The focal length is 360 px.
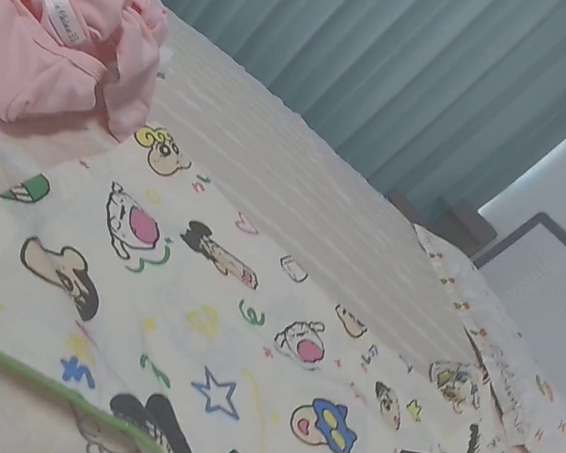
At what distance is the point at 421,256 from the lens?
38.31 inches

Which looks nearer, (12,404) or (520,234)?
(12,404)

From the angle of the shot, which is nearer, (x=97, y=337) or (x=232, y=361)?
(x=97, y=337)

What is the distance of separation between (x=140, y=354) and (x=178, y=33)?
84.5 centimetres

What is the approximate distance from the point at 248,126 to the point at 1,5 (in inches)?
16.96

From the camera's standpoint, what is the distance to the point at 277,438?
165 millimetres

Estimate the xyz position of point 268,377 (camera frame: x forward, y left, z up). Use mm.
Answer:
(191, 7, -85)

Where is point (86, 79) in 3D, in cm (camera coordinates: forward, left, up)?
(21.1, 12.5, 10.2)

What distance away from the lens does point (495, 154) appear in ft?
5.117

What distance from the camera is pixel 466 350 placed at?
0.662m

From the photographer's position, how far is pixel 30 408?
8.9 cm

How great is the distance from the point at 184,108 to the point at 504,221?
152.2cm

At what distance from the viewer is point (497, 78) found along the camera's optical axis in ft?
4.544

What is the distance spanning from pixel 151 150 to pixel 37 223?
0.395 ft

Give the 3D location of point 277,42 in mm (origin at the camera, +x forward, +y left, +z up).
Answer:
(1317, 7, 699)

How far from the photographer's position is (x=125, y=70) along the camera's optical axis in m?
0.227

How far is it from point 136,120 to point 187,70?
14.31 inches

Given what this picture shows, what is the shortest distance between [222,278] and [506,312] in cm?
119.1

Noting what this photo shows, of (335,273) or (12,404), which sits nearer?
(12,404)

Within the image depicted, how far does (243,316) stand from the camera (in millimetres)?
211

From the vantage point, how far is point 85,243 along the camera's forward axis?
159mm

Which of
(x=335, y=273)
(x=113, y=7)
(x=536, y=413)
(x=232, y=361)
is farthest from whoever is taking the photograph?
(x=536, y=413)

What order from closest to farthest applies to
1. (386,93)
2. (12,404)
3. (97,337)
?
(12,404)
(97,337)
(386,93)
